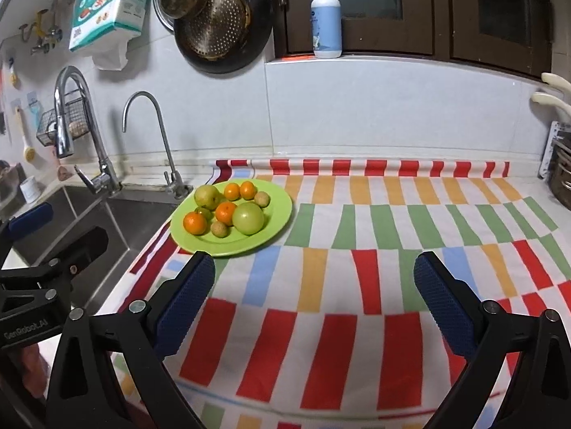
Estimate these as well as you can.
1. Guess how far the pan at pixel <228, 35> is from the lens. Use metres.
0.406
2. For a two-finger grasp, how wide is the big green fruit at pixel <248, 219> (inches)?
1.9
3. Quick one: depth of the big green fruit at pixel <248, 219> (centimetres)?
36.4
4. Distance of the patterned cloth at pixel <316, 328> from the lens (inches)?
9.6
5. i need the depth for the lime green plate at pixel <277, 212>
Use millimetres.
418
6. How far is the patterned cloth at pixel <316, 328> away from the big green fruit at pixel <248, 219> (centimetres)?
18.8
